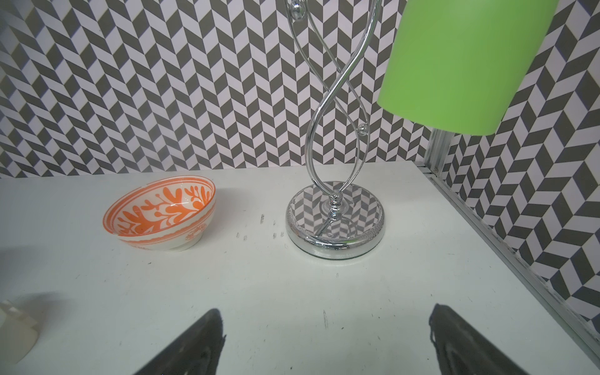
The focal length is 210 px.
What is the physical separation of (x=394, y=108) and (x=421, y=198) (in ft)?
0.85

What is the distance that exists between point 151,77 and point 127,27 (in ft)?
0.21

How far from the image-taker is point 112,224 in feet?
0.77

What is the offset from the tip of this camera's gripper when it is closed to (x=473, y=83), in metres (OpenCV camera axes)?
(0.075, -0.103, 0.010)

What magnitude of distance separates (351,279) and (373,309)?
3.5 cm

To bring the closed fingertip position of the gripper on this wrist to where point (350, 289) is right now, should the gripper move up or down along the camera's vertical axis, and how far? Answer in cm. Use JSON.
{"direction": "down", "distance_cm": 4.2}

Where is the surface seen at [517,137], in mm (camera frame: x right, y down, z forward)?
(291, -79, 300)

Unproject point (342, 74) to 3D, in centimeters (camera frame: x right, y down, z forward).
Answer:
(3.1, -12.1, 22.4)

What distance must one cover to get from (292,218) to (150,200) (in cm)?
19.2

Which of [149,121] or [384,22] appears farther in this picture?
[149,121]

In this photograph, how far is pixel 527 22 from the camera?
9.5 centimetres

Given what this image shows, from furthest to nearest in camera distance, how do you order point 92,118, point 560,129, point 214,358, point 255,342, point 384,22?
point 92,118
point 384,22
point 560,129
point 255,342
point 214,358

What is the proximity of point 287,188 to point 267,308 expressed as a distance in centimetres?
20.3

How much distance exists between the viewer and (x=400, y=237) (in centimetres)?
28.1

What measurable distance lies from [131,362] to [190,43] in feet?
1.33

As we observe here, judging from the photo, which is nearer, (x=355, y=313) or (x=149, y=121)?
(x=355, y=313)

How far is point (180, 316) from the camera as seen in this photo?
0.662 feet

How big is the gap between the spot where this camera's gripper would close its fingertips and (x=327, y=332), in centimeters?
11.6

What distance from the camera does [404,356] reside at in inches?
6.86

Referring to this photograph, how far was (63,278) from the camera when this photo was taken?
0.24 meters

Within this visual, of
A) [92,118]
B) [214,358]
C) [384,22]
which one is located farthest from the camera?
[92,118]

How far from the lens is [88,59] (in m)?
0.34

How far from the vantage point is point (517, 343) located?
18.4 centimetres

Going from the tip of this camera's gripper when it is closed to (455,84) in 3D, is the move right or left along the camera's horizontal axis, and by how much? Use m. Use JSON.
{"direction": "right", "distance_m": 0.067}

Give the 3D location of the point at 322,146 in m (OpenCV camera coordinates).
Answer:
(0.020, -0.098, 0.449)

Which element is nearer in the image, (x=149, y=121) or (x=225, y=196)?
(x=225, y=196)

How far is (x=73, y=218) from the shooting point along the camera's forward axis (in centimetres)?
31.5
